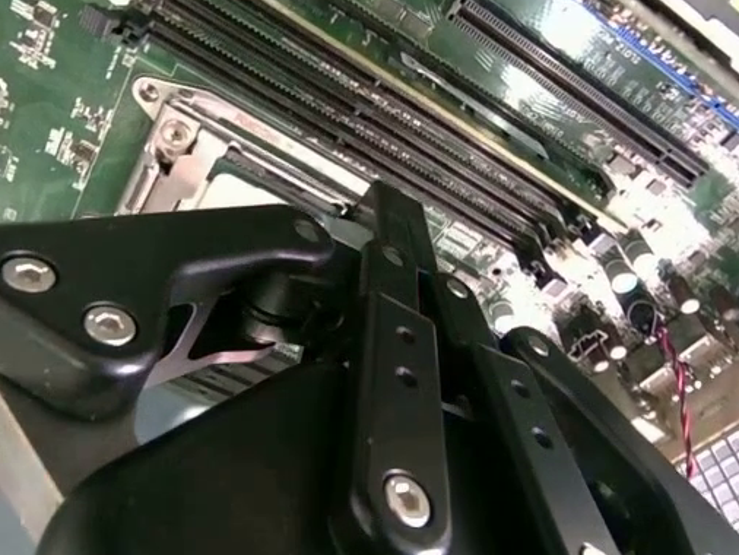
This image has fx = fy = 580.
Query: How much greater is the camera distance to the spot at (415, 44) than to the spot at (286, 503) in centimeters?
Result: 9 cm
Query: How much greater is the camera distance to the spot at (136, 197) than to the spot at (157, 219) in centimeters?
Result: 8 cm
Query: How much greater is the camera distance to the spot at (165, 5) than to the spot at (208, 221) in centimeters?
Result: 5 cm
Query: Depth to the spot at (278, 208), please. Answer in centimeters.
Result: 11 cm
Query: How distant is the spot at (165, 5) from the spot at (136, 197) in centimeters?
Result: 6 cm
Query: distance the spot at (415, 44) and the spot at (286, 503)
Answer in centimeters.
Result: 13 cm
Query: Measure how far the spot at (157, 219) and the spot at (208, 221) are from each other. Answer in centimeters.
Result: 1 cm
